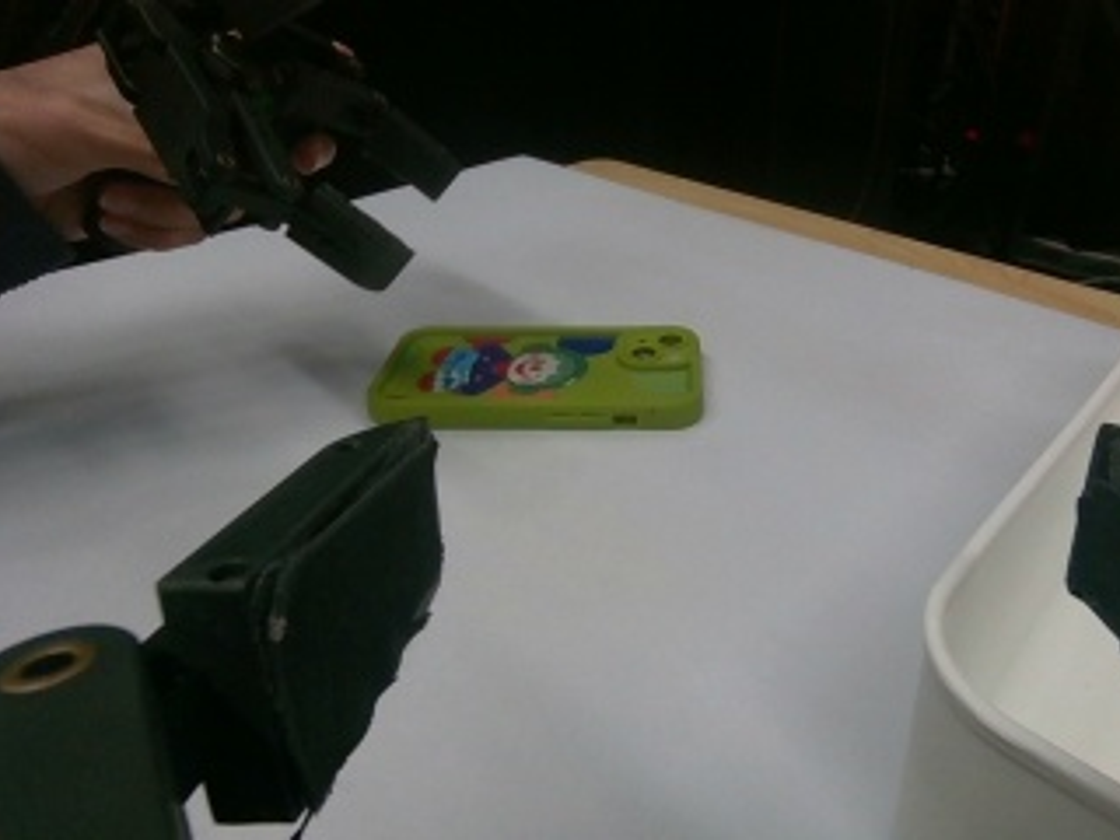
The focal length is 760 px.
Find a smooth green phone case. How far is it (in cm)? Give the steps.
Pixel: (474, 376)
Edges: (376, 378), (701, 378)
Size in pixels = 701 - 376 = 325 px
Physical size ≈ 15.1 cm
Distance = focal length * physical size / size in pixels = 760 * 15.1 / 325 = 35.3 cm
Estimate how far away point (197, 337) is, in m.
0.411
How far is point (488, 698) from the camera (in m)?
0.223
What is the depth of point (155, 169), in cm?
28.2
